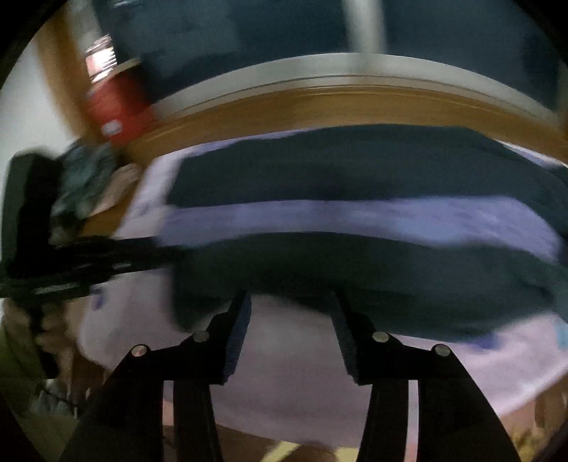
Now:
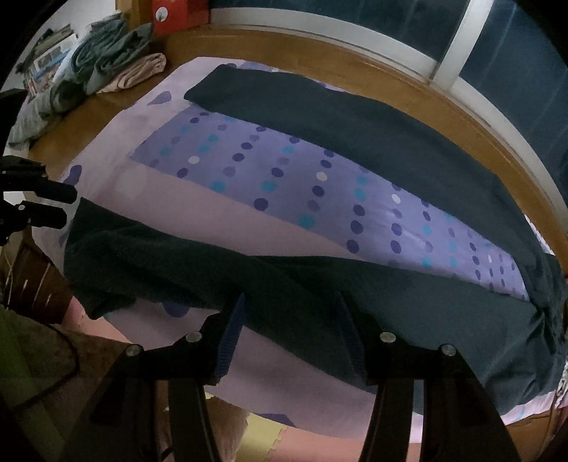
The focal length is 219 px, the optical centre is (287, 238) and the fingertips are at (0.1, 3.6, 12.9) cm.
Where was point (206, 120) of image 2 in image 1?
[188, 219]
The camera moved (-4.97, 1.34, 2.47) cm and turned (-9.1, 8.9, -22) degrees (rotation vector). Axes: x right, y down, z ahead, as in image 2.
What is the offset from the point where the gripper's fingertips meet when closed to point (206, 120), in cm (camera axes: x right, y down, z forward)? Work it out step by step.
Same point in image 1: (188, 219)
Lens distortion: too large to triangulate
Depth ≈ 20.3 cm
Right of the camera ≈ -8.9 cm
Down from the camera ≈ -13.0 cm
Offset = (right, down, depth) − fingertips = (-8.9, -13.0, 20.3) − (0.1, 3.6, 12.9) = (-9.0, -16.6, 7.4) cm
Between the fingers? no
